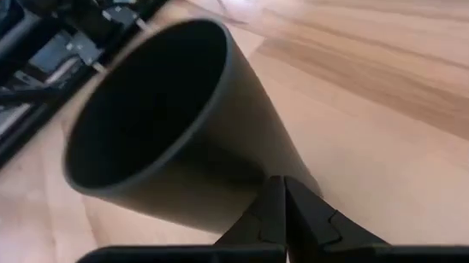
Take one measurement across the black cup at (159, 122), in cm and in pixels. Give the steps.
Real size ≈ 8.9 cm
Opposite edges: (124, 59), (219, 231)
Apparent size = √((219 − 124)² + (231 − 59)²) = 196 px
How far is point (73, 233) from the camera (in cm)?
28.8
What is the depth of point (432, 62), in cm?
20.2
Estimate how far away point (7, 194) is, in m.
0.411
